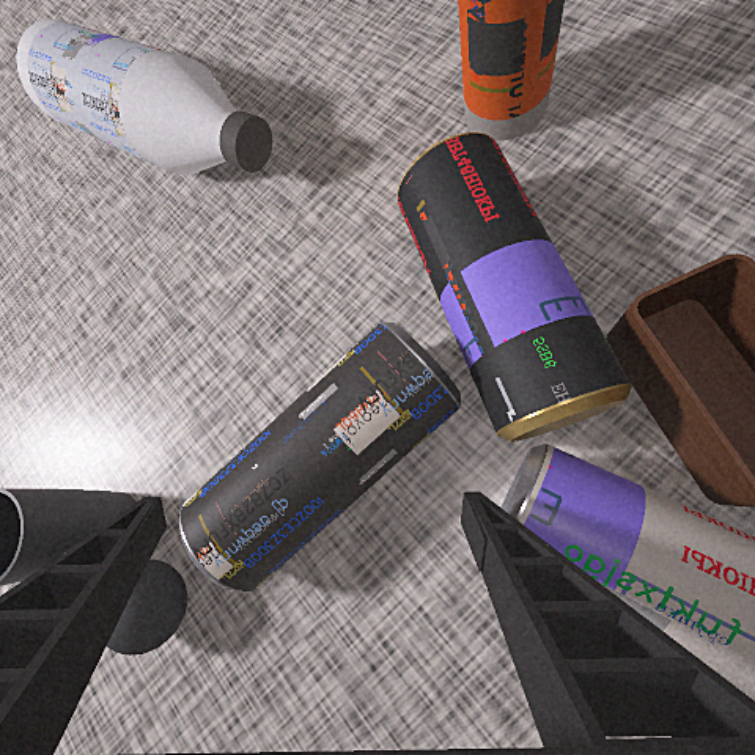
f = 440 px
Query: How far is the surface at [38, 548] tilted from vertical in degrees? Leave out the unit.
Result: 0
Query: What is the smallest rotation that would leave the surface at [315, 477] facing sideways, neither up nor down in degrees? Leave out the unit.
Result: 61
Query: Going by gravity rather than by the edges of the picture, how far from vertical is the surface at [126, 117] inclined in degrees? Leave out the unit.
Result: 44
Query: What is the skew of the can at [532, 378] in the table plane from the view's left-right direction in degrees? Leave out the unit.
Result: 71
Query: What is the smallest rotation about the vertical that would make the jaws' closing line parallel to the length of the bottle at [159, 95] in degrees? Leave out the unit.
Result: 34
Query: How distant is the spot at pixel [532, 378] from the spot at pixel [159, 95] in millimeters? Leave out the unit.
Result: 253
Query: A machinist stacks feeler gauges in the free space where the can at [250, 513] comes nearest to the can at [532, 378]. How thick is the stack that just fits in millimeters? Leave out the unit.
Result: 7
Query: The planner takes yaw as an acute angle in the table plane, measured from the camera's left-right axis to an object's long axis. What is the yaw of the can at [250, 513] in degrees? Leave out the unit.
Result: 41
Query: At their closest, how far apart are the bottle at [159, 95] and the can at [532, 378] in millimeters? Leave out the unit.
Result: 96
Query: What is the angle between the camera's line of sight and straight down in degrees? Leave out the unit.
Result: 19
